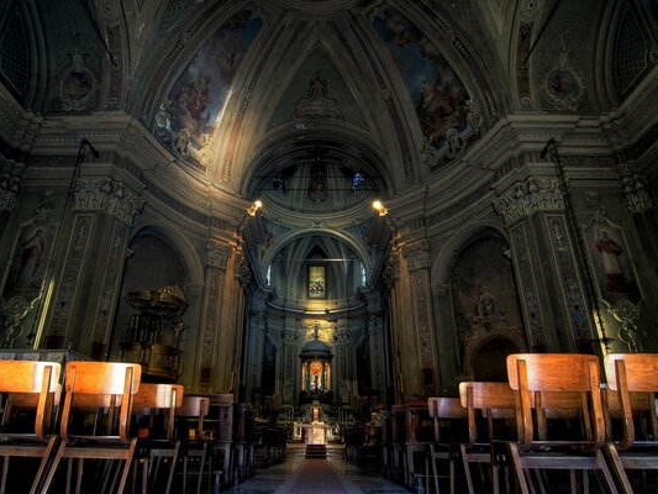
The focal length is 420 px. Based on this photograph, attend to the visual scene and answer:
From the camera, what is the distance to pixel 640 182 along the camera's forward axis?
27.1 feet

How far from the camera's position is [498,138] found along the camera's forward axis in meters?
9.40

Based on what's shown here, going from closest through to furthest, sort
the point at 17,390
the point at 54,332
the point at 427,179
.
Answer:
1. the point at 17,390
2. the point at 54,332
3. the point at 427,179

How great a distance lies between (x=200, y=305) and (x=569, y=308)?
8060 mm

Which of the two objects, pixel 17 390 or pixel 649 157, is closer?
pixel 17 390

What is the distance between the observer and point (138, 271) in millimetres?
9834

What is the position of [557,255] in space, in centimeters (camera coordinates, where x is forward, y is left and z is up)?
(801, -432, -15)

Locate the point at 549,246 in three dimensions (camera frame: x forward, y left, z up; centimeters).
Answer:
(809, -422, 1)

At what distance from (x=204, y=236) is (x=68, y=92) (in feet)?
14.7

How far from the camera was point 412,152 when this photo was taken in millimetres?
12255

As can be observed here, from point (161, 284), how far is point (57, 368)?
8037 mm

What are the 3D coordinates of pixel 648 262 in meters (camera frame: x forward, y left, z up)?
(7.84, -5.88, -0.28)

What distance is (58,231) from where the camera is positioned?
26.3ft

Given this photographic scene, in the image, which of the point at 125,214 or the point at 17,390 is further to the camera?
the point at 125,214

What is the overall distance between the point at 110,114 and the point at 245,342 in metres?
11.1

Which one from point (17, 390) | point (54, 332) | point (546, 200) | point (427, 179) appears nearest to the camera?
point (17, 390)

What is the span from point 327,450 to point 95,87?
14525 mm

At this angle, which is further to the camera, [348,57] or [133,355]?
[348,57]

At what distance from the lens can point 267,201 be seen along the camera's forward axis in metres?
19.7

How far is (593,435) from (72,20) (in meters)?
11.2

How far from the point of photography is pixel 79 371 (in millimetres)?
2763

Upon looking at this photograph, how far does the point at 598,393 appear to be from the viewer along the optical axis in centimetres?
242

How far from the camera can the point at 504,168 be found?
9.38m
